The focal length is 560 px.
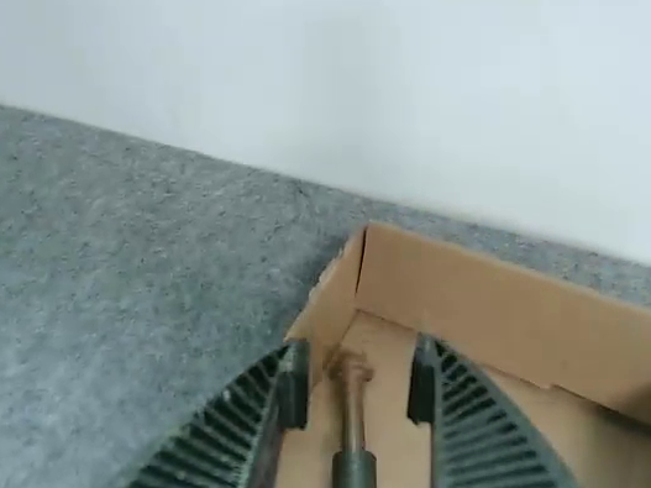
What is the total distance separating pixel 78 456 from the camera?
0.254 metres

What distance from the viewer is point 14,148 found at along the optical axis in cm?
39.9

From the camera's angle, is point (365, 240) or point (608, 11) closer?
point (608, 11)

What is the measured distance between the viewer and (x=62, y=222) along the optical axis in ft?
1.145

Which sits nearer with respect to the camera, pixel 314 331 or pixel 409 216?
pixel 314 331

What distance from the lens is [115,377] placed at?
277 millimetres

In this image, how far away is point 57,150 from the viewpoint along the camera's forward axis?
15.52 inches

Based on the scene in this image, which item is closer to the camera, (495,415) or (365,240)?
(495,415)

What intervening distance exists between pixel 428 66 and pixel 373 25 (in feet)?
0.105

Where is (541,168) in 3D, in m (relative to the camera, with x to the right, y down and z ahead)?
(0.111, -0.039, 0.281)

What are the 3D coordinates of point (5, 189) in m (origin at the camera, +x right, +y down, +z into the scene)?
(-0.205, -0.035, 0.372)

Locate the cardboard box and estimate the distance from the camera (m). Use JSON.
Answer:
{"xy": [528, 318], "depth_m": 0.236}

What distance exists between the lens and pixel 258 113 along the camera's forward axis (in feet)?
1.099

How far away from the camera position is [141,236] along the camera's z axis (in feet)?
1.103

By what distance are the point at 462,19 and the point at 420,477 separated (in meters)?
0.197

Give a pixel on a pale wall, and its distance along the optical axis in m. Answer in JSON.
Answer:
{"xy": [441, 71], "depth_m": 0.265}

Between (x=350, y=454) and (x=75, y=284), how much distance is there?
0.182 meters

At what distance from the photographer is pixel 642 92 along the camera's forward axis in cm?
23.2

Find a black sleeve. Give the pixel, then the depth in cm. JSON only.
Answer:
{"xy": [352, 465], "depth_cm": 22.8}

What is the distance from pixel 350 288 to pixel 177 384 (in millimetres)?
95
